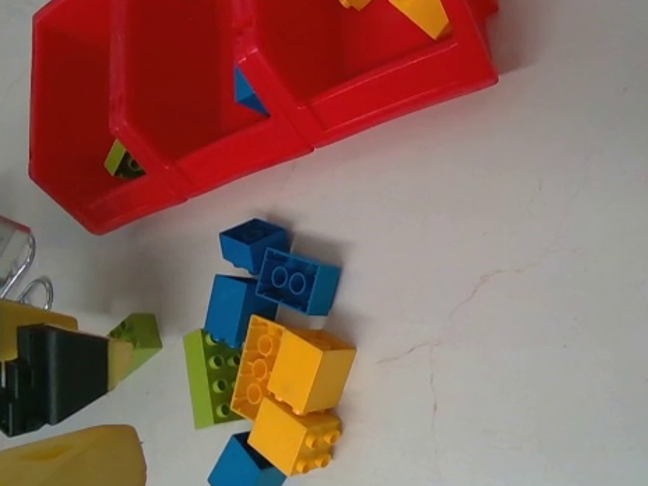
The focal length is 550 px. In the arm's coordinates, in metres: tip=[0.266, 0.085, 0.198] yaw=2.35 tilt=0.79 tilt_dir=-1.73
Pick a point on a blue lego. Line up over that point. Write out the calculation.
Blue lego: at (243, 481)
Spot straight below the gripper: (622, 382)
Error right in the picture: about -0.212 m
Error up in the picture: about -0.066 m
Picture right, in the arm's axes = (cos(yaw), sin(yaw)) = (cos(2.35), sin(2.35)) = (-0.703, 0.711)
Picture up, in the arm's axes = (-sin(yaw), cos(yaw)) = (-0.711, -0.703)
Move = error right * picture right + error up * picture up = -0.212 * (-0.703, 0.711) + (-0.066) * (-0.711, -0.703) = (0.196, -0.104) m
Goal = tip + move = (0.266, 0.085) + (0.196, -0.104) = (0.462, -0.019) m
Length of the move = sqrt(0.196^2 + (-0.104)^2) = 0.222 m
Lined up before the move (within 0.02 m)? 0.222 >= 0.02, so no
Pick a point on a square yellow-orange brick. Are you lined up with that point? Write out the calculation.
Square yellow-orange brick: at (314, 362)
Spot straight below the gripper: (622, 382)
Error right in the picture: about -0.158 m
Error up in the picture: about 0.006 m
Picture right, in the arm's axes = (cos(yaw), sin(yaw)) = (cos(2.35), sin(2.35)) = (-0.703, 0.711)
Picture up, in the arm's axes = (-sin(yaw), cos(yaw)) = (-0.711, -0.703)
Move = error right * picture right + error up * picture up = -0.158 * (-0.703, 0.711) + 0.006 * (-0.711, -0.703) = (0.107, -0.117) m
Goal = tip + move = (0.266, 0.085) + (0.107, -0.117) = (0.373, -0.032) m
Length of the move = sqrt(0.107^2 + (-0.117)^2) = 0.159 m
Lined up (within 0.02 m)? 0.159 >= 0.02, so no
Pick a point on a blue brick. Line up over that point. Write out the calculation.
Blue brick: at (243, 243)
Spot straight below the gripper: (622, 382)
Error right in the picture: about -0.218 m
Error up in the picture: about 0.079 m
Picture right, in the arm's axes = (cos(yaw), sin(yaw)) = (cos(2.35), sin(2.35)) = (-0.703, 0.711)
Picture up, in the arm's axes = (-sin(yaw), cos(yaw)) = (-0.711, -0.703)
Move = error right * picture right + error up * picture up = -0.218 * (-0.703, 0.711) + 0.079 * (-0.711, -0.703) = (0.097, -0.211) m
Goal = tip + move = (0.266, 0.085) + (0.097, -0.211) = (0.363, -0.126) m
Length of the move = sqrt(0.097^2 + (-0.211)^2) = 0.232 m
Lined up before the move (within 0.02 m)? 0.232 >= 0.02, so no
